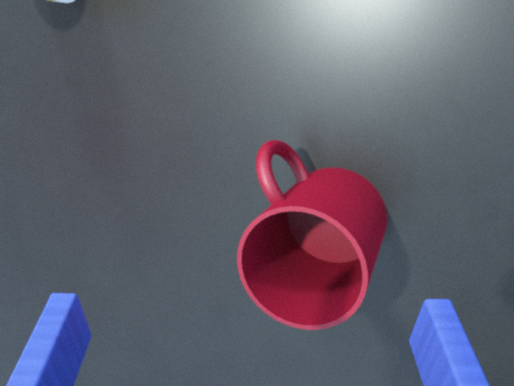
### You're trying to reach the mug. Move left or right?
right

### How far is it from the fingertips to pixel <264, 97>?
around 9.8 in

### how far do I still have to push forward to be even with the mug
around 7.5 in

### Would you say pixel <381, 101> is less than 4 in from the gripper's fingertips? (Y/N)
N

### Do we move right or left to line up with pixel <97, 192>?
left

